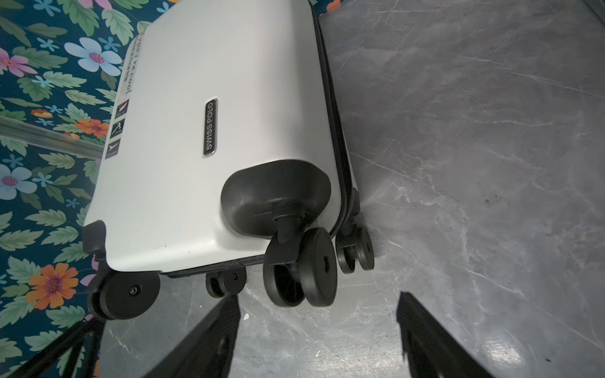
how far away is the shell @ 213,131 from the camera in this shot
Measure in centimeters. 19.1 cm
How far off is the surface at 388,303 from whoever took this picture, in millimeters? 306 mm
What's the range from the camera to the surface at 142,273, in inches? 10.3 in
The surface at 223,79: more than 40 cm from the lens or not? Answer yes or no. no
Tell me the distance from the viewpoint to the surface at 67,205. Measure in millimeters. 628 mm
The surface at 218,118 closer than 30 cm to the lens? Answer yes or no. yes
